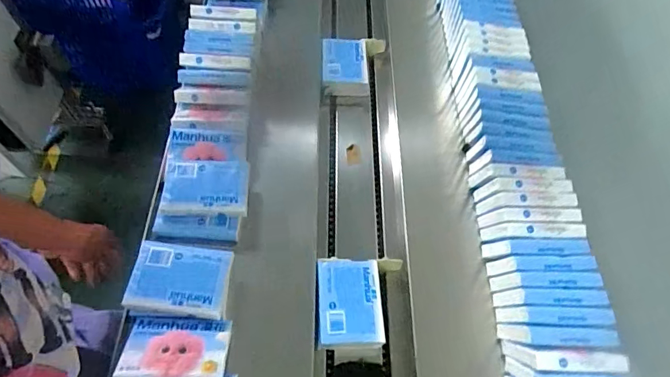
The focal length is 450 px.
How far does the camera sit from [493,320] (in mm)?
652

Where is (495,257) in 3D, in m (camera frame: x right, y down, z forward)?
(0.231, 0.100, 0.649)

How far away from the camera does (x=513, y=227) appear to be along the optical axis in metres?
0.623

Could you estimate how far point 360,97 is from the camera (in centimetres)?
87.0

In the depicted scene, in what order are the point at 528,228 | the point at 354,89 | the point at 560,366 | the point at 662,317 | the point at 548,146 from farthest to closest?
the point at 662,317 → the point at 354,89 → the point at 548,146 → the point at 528,228 → the point at 560,366

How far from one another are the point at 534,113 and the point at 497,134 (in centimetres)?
8.6

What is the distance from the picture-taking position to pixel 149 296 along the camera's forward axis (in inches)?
21.58

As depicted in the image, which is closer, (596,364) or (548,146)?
(596,364)

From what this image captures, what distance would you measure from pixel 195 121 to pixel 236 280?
10.08 inches

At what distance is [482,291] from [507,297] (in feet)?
0.234

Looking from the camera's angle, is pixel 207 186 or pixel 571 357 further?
pixel 207 186

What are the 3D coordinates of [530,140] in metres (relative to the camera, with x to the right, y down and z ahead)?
(0.309, -0.076, 0.711)

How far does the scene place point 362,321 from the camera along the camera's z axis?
0.617 meters

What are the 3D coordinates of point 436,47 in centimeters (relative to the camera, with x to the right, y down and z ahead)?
(21.8, -30.0, 96.2)

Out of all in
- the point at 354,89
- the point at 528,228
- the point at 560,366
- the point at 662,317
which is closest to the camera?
the point at 560,366

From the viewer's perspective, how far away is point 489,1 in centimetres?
87.9

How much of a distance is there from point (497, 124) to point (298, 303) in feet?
1.367

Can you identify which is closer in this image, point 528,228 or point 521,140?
point 528,228

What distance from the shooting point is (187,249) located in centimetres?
59.3

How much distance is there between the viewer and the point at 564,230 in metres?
0.628

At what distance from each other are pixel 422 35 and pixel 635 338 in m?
1.137

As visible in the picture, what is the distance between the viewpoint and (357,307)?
0.628m

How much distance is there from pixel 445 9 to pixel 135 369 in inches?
32.61
